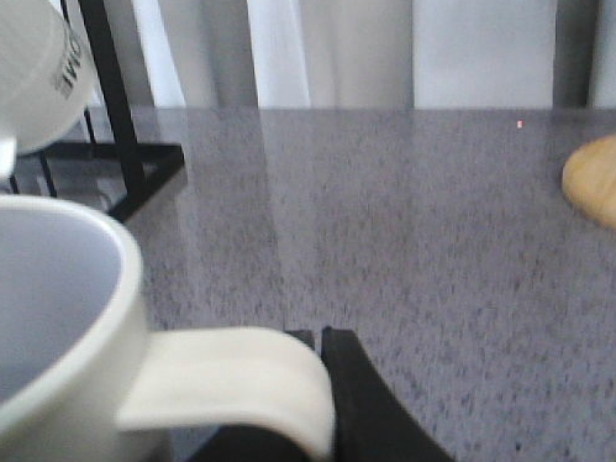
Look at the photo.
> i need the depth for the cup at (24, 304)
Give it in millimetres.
107mm
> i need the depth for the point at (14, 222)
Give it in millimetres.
101mm
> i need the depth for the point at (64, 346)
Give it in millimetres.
108mm
